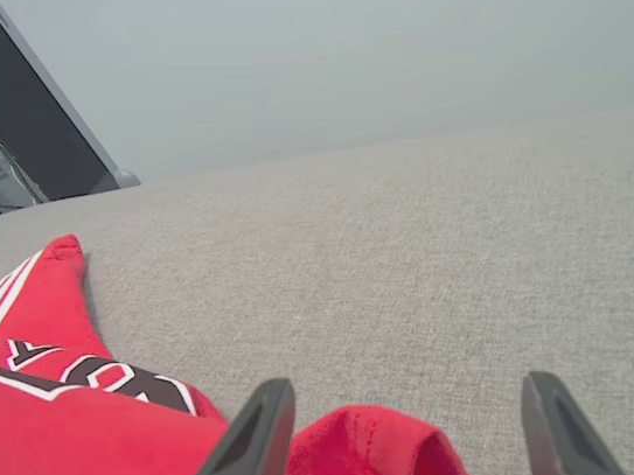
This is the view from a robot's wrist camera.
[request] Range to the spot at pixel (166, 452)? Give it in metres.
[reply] Roughly 0.154 m.
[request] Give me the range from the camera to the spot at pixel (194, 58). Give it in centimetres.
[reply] Roughly 80.2 cm.
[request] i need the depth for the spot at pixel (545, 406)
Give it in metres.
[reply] Roughly 0.089 m.
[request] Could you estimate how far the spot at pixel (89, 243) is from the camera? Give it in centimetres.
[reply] Roughly 43.2 cm.
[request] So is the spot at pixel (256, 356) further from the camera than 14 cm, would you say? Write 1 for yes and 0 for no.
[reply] 1
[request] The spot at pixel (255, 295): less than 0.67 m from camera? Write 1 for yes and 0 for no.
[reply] 1
